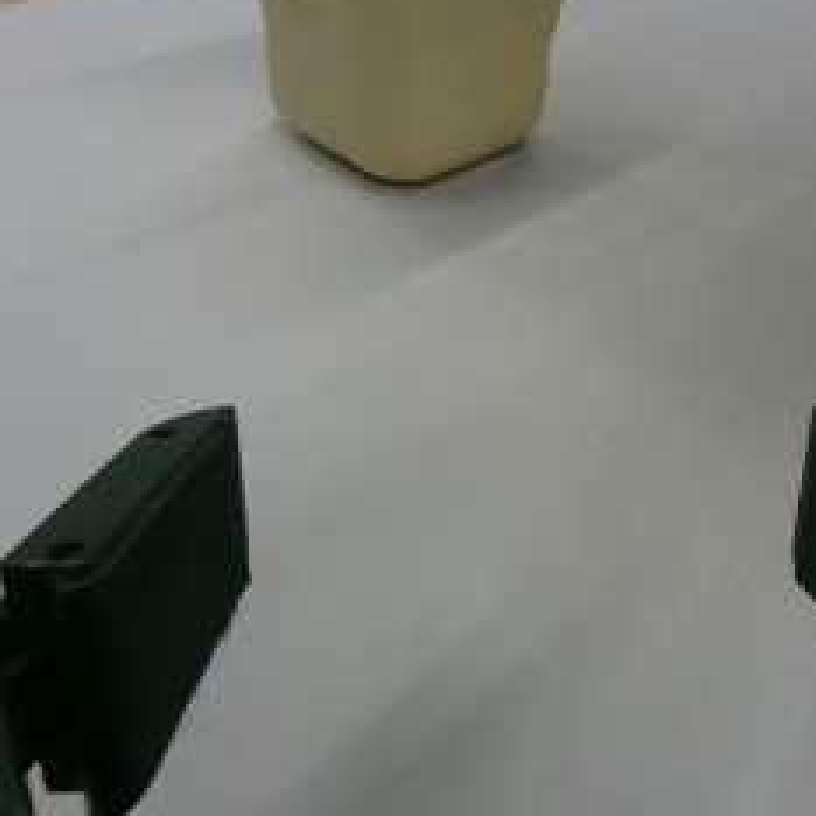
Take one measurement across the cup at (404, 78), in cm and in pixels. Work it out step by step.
True size ~ 9.8 cm
Edges: (271, 78), (548, 78)
Apparent size = 548 - 271 = 277 px
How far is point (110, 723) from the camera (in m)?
0.066
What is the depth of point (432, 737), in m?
0.136
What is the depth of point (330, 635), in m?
0.149
